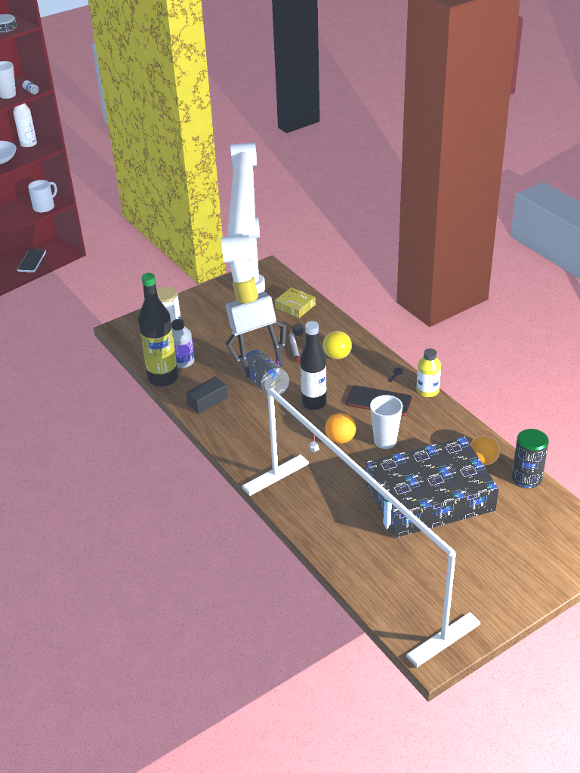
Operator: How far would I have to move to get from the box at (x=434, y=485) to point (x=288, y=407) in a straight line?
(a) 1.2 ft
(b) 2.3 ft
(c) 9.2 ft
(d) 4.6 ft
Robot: a
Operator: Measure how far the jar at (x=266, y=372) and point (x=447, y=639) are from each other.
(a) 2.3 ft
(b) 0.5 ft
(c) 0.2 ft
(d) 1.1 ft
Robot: a
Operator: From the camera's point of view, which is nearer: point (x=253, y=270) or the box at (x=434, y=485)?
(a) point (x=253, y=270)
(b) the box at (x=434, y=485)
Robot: b
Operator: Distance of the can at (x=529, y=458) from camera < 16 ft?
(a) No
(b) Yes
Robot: b
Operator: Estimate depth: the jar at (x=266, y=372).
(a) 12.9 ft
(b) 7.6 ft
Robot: b
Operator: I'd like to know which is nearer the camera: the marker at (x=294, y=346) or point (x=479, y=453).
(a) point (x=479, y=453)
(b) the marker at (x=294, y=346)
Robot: a
